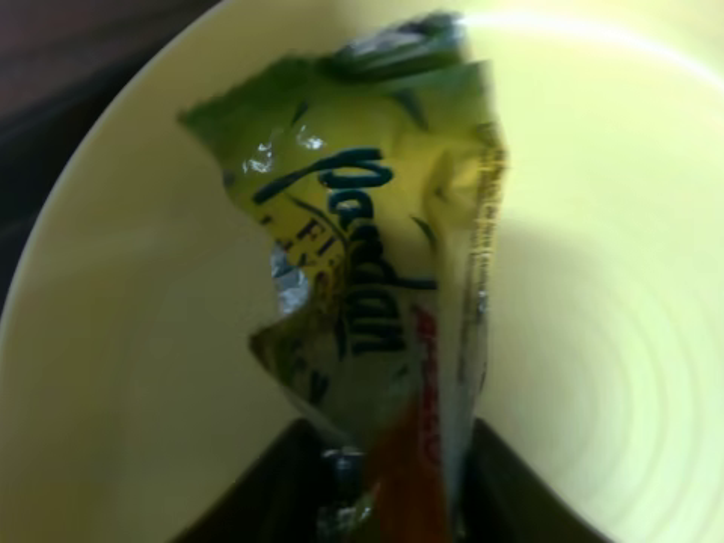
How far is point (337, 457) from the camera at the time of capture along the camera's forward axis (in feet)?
0.28

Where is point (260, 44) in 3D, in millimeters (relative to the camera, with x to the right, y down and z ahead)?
(-19, -41, 90)

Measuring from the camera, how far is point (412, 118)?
0.10m

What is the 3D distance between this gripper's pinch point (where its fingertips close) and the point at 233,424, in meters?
0.03

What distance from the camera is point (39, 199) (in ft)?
0.36

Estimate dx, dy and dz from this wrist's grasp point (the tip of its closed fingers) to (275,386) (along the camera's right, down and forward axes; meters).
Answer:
(-0.020, -0.011, 0.002)

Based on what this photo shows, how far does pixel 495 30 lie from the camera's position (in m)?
0.10

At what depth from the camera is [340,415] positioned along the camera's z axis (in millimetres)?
87

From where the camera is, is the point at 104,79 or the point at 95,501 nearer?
the point at 95,501

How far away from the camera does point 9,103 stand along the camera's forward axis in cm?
11.4

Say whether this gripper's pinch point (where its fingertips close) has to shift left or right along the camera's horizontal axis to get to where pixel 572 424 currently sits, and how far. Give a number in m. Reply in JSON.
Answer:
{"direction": "right", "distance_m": 0.039}

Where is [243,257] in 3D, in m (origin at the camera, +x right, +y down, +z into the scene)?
(-0.024, -0.003, 0.100)

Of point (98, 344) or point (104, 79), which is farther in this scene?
point (104, 79)

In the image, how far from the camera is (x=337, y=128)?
96 millimetres

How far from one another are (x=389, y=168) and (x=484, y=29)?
0.112 feet

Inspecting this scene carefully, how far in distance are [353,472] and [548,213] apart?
0.209ft

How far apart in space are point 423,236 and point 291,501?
51 millimetres

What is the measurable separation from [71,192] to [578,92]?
98 mm

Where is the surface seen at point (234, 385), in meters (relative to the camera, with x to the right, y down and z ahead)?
(-0.025, 0.022, 0.098)

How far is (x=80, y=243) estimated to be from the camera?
3.41 inches

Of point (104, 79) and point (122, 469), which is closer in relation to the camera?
point (122, 469)

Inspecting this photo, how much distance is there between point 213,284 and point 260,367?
19 mm

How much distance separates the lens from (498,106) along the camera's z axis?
0.10 metres

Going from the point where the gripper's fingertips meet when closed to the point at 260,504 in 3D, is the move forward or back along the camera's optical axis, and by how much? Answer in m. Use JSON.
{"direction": "back", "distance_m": 0.033}

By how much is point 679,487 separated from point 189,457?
9.7cm
